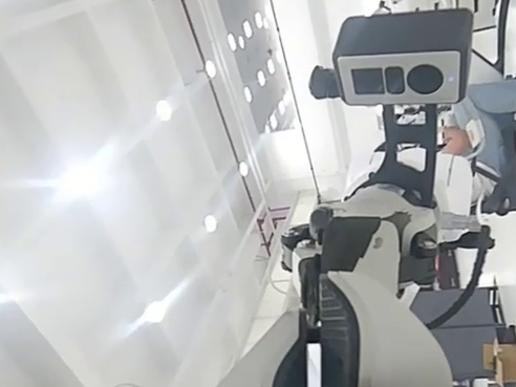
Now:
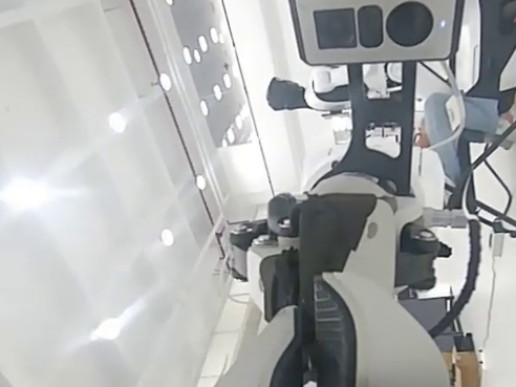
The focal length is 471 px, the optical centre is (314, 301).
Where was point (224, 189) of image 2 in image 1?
[266, 175]
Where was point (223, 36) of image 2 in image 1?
[268, 21]
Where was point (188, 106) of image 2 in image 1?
[232, 93]
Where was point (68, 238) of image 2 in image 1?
[117, 224]
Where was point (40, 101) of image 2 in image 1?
[92, 91]
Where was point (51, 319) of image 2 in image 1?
[101, 301]
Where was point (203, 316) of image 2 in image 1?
[244, 301]
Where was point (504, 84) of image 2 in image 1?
out of view
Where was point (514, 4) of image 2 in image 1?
out of view
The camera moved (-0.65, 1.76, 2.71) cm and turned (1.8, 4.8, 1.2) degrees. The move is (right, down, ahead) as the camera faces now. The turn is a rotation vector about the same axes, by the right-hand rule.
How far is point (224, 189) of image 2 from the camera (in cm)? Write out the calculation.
Match in image 1: (266, 175)
Lens distortion: small
Without the rotation = (266, 175) rotated by (-1.8, -4.8, -1.2) degrees = (224, 191)
Disparity in y = 191 - 189 = 2 px, too small to triangulate
Estimated depth ≈ 672.0 cm
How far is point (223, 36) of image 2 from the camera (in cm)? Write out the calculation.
Match in image 1: (268, 21)
Lens distortion: small
Without the rotation = (268, 21) rotated by (-1.8, -4.8, -1.2) degrees = (223, 39)
Disparity in y = 39 - 36 = 3 px, too small to triangulate
Estimated depth ≈ 593.8 cm
